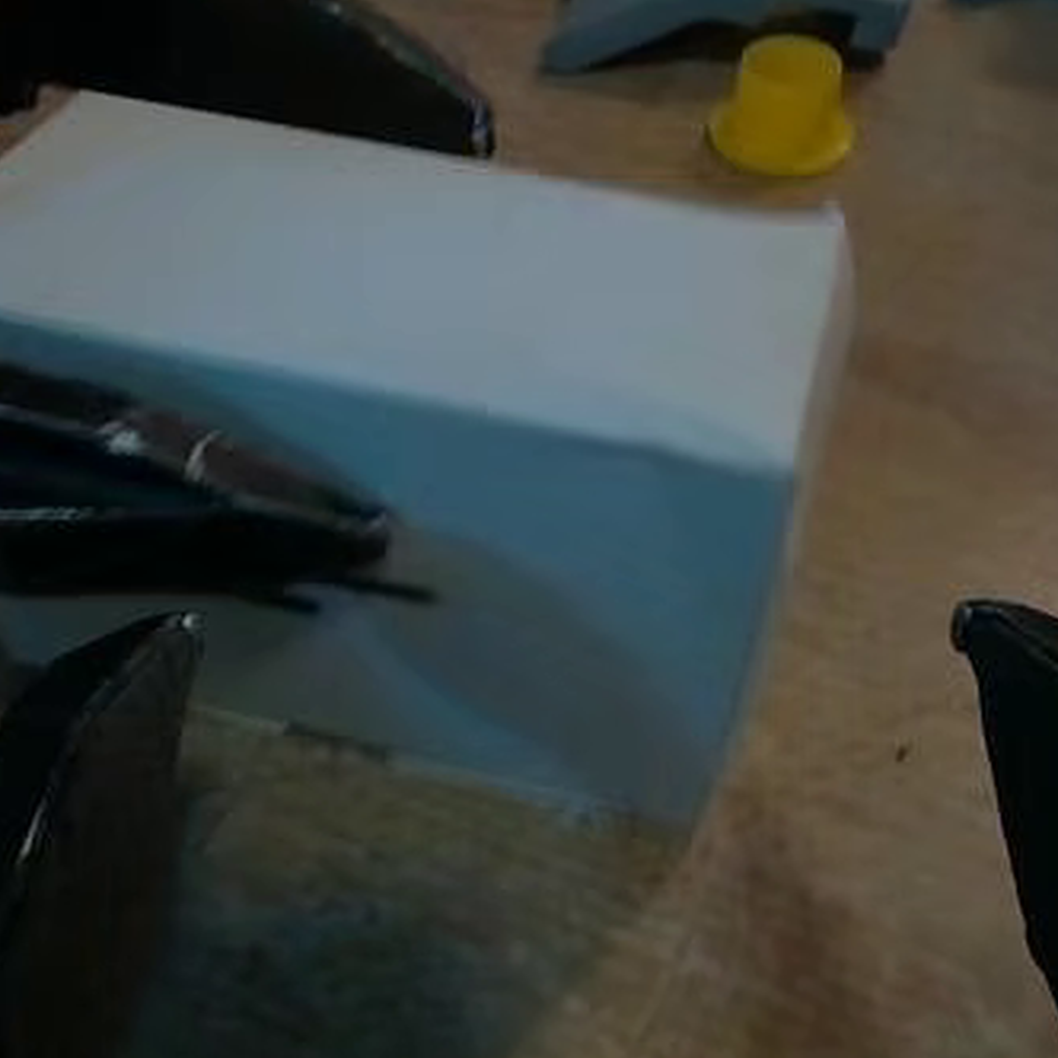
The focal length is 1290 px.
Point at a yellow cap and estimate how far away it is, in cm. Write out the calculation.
Pixel: (782, 103)
Edge pixels: (715, 106), (846, 106)
Apparent size = 846 - 715 = 131 px
Actual size ≈ 2.6 cm
Distance from the camera = focal length * actual size / apparent size = 1290 * 2.6 / 131 = 25.6 cm
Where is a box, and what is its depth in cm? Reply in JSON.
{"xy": [425, 355], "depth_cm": 12.2}
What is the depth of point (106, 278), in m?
0.129
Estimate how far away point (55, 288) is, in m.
0.127
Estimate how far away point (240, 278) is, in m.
0.130
